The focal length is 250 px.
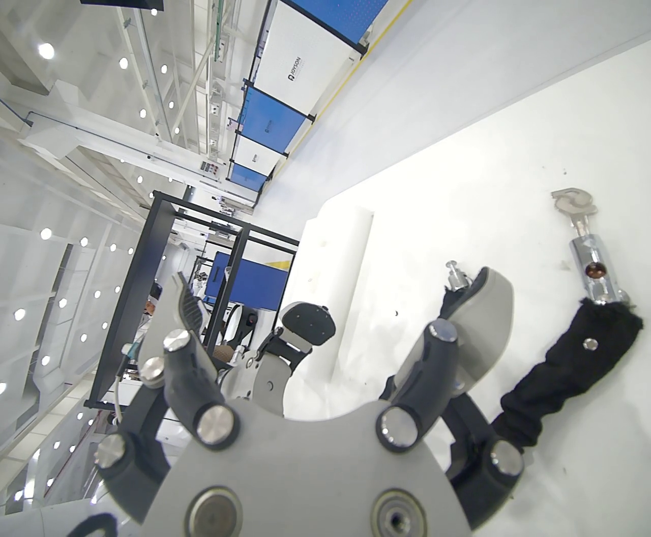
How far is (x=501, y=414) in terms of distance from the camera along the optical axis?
16.9 centimetres

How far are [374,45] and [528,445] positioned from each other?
340.2 centimetres

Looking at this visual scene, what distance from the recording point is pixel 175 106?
5.389 meters

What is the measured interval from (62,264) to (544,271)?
6.814m

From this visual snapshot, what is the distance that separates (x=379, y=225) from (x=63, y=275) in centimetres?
668.9

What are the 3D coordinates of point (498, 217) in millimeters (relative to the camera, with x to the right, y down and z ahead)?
(183, -43, 226)

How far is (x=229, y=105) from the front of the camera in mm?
5092

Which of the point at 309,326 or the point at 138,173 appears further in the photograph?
the point at 138,173

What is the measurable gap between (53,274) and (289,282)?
6.094 meters

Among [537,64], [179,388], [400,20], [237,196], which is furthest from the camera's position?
[237,196]

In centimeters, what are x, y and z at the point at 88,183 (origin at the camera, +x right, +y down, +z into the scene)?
(-393.4, -141.7, 422.8)

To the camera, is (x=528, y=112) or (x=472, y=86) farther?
(x=472, y=86)

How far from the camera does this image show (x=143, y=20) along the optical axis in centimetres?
352.8

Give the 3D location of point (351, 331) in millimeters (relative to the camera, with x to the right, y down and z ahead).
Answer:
(63, 110, 384)

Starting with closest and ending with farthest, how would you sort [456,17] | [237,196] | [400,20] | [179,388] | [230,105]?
1. [179,388]
2. [456,17]
3. [400,20]
4. [237,196]
5. [230,105]

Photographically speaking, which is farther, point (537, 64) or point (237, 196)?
point (237, 196)

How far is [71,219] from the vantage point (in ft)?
14.532

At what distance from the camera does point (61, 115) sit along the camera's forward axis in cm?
321.3

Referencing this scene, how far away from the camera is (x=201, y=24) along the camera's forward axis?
4.271 metres

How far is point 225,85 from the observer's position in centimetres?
482.3

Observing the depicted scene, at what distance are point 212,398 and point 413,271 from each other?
0.288 meters

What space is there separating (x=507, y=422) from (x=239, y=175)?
17.367 feet

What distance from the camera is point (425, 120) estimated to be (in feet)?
4.592
